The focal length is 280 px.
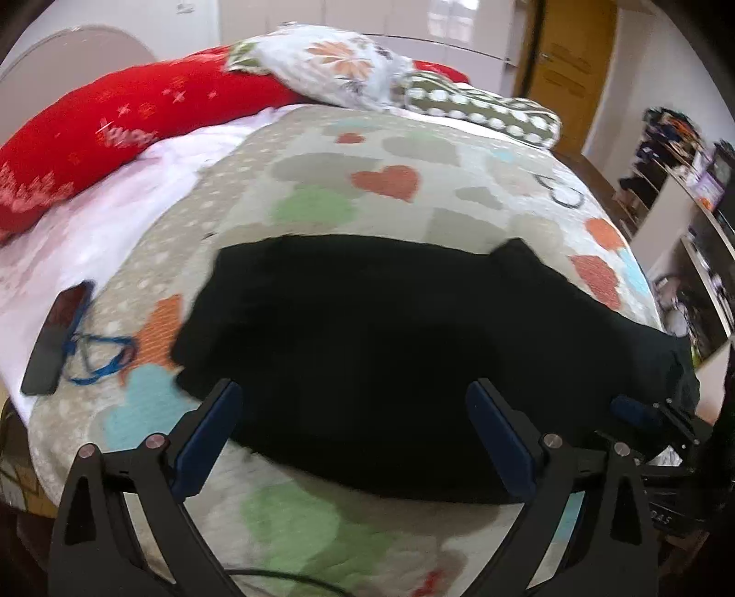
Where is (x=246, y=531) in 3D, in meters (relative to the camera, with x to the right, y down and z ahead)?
(-0.065, 0.139, 0.119)

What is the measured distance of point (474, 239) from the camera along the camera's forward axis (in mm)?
278

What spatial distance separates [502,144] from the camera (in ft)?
1.605

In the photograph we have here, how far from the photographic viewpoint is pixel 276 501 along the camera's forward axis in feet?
0.441

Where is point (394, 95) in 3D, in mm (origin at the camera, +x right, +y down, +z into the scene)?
(107, -538, 598)

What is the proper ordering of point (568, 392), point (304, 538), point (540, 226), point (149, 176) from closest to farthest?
point (304, 538) → point (568, 392) → point (540, 226) → point (149, 176)

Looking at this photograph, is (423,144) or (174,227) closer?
(174,227)

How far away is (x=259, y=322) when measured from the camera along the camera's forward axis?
177 mm

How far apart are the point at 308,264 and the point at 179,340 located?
0.109 meters

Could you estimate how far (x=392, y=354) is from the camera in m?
0.177

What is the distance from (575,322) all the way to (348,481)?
0.225m

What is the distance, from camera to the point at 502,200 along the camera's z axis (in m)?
0.332

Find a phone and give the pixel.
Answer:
[58, 340]

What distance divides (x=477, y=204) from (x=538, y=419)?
0.873ft

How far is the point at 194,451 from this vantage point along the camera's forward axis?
0.067m

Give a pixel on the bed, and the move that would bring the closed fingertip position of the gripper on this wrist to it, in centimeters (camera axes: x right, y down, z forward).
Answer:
(460, 202), offset (13.2, -15.6, 18.9)

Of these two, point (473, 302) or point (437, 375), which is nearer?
point (437, 375)

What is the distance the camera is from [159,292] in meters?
0.224

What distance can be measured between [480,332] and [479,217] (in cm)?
17.5
